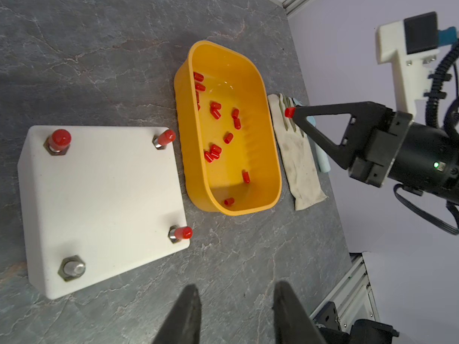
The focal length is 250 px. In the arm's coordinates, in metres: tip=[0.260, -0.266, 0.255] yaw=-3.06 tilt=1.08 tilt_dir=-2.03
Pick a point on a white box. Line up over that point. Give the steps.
White box: at (103, 198)
Where the gripper would land: (108, 283)
Error right in the image: about -0.015 m
Error up in the image: about 0.054 m
Image right, in the arm's axes = (cos(yaw), sin(yaw)) = (cos(-3.06), sin(-3.06)) = (-0.997, -0.082)
Image up, in the arm's axes = (-sin(yaw), cos(yaw)) = (0.082, -0.997)
Move = error right * image right + error up * image up = -0.015 * (-0.997, -0.082) + 0.054 * (0.082, -0.997) = (0.019, -0.053) m
New position = tip + move = (0.260, -0.266) + (0.019, -0.053) = (0.279, -0.319) m
Length of the move = sqrt(0.019^2 + (-0.053)^2) = 0.056 m
Lined up already (within 0.02 m)? 0.056 >= 0.02, so no
